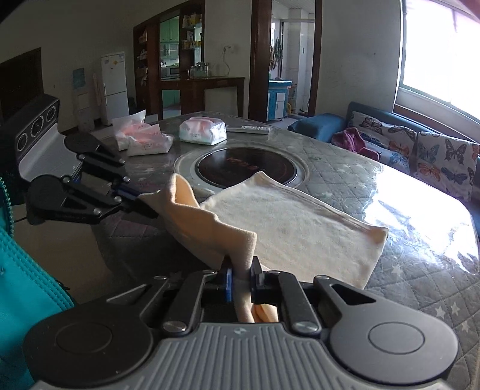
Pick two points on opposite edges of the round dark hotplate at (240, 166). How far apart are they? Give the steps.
Actual size ≈ 24.3 cm
Edges: (196, 169), (293, 164)
Size in the image = √((293 − 196)² + (169 − 164)²) = 97 px
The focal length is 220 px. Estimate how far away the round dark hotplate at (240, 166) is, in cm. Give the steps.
Distance from the camera = focal length × actual size / size in the image = 220 × 24.3 / 97 = 55.1 cm
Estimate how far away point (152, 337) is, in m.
0.050
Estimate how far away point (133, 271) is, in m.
0.264
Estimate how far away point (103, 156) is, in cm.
22.8
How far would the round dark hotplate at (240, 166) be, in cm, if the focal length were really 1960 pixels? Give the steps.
Distance from the camera = focal length × actual size / size in the image = 1960 × 24.3 / 97 = 491.0 cm
